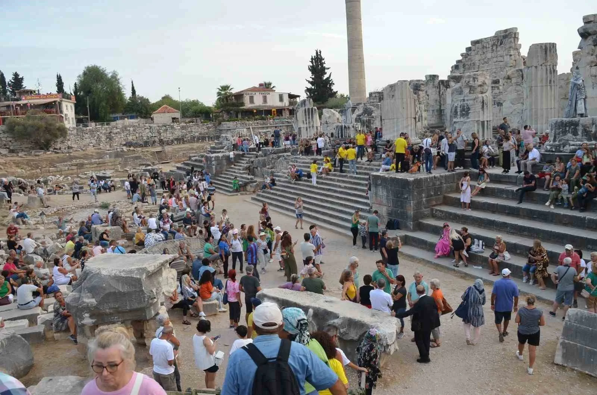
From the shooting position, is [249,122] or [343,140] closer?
[343,140]

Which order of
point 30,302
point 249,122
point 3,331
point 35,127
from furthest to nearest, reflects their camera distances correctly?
point 249,122, point 35,127, point 30,302, point 3,331

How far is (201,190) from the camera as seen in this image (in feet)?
69.2

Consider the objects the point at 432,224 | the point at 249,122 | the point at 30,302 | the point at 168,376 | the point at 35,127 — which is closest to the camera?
the point at 168,376

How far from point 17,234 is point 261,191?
9935 mm

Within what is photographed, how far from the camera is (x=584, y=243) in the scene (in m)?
9.23

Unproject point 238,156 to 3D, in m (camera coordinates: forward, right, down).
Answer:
(27.05, -3.49, -2.40)

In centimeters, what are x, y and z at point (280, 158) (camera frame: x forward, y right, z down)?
(2378, -92, -200)

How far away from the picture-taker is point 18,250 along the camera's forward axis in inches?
539

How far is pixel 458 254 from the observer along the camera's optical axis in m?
10.5

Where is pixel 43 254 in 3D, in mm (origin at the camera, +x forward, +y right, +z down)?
(14031, -7673, 1706)

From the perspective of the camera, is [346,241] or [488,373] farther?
[346,241]

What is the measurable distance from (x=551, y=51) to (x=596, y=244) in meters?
10.5

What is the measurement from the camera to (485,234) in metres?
10.9

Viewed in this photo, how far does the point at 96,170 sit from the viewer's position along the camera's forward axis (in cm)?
3634

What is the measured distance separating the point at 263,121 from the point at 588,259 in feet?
160

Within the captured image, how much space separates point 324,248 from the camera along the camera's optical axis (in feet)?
42.8

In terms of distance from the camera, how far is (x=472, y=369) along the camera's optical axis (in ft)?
21.2

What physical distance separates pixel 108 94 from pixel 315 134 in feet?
132

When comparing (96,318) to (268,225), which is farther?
(268,225)

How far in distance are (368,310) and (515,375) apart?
2089 millimetres

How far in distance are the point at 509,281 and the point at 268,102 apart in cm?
5962

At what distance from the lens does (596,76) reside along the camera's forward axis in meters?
13.4
